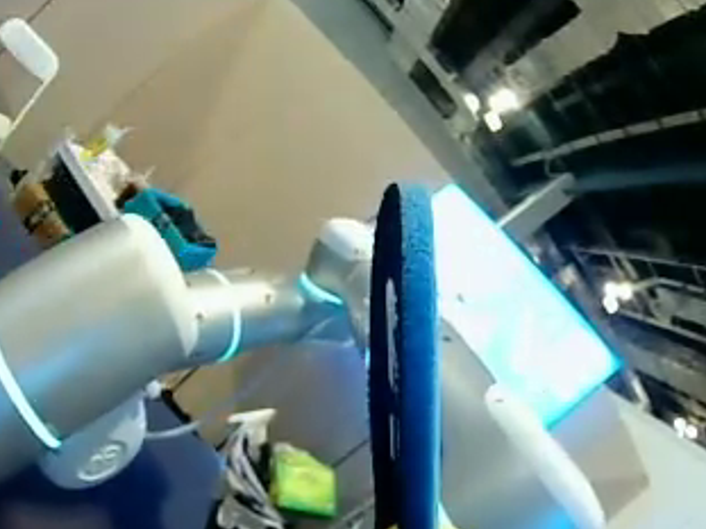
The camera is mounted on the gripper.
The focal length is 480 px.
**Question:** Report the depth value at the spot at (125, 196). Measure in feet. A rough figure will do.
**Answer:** 6 feet.

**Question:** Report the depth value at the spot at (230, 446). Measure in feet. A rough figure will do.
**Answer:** 5 feet.

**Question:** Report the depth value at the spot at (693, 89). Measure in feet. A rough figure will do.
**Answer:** 11 feet.

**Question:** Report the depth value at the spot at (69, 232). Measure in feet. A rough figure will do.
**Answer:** 5 feet.

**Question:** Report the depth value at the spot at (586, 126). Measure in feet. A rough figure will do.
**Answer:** 17 feet.

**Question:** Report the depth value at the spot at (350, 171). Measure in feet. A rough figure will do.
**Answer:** 7 feet.

